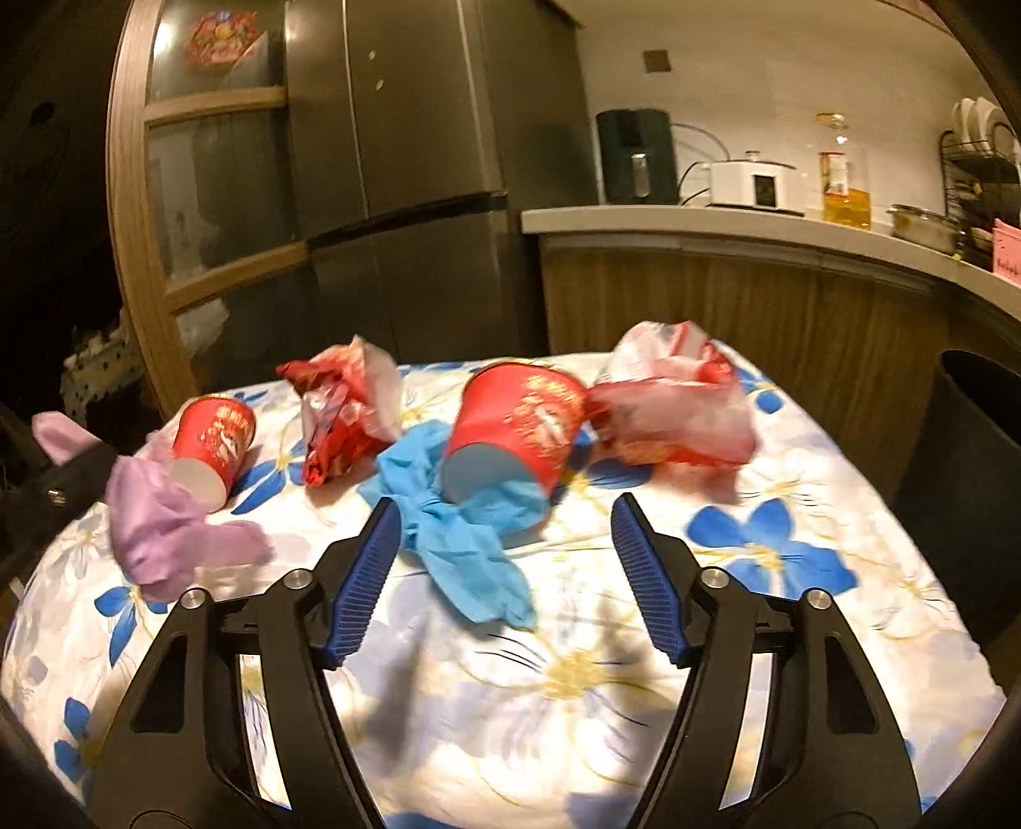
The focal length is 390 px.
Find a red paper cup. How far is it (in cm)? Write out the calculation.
Pixel: (519, 421)
Edge pixels: (455, 422), (568, 455)
Size in pixels = sqrt((568 - 455)^2 + (455 - 422)^2) = 118 px
Real size ≈ 5.9 cm
Distance = focal length * real size / size in pixels = 390 * 5.9 / 118 = 19.5 cm
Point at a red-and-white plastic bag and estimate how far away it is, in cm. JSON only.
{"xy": [668, 398], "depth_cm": 18.2}
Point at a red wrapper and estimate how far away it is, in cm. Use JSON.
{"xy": [349, 387], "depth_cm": 21.7}
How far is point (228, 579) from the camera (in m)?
0.16
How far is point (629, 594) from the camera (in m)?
0.14
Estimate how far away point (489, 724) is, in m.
0.10
